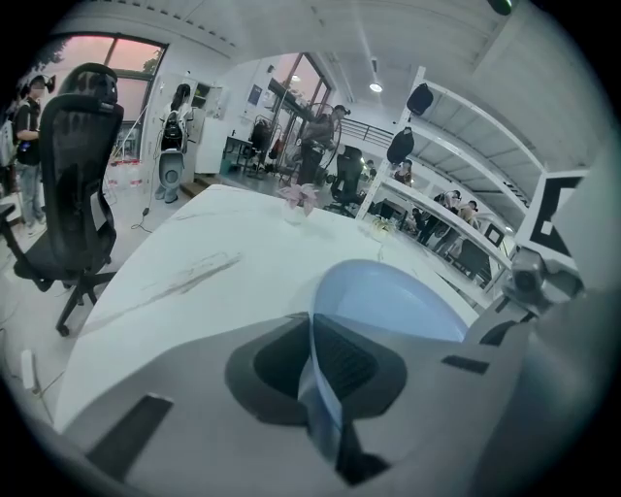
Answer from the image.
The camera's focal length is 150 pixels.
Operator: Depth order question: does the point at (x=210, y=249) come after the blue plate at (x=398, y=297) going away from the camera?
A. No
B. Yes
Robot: A. No
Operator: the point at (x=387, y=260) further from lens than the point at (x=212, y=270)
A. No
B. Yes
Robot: B. Yes
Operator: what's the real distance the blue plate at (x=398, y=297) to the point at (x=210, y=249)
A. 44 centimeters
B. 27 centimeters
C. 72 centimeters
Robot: B. 27 centimeters
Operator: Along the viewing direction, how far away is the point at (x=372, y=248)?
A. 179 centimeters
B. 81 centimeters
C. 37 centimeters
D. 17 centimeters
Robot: C. 37 centimeters
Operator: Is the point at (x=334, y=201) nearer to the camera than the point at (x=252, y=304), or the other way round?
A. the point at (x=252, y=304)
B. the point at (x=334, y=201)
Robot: A. the point at (x=252, y=304)
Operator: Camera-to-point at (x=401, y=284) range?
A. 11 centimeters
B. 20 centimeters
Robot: B. 20 centimeters
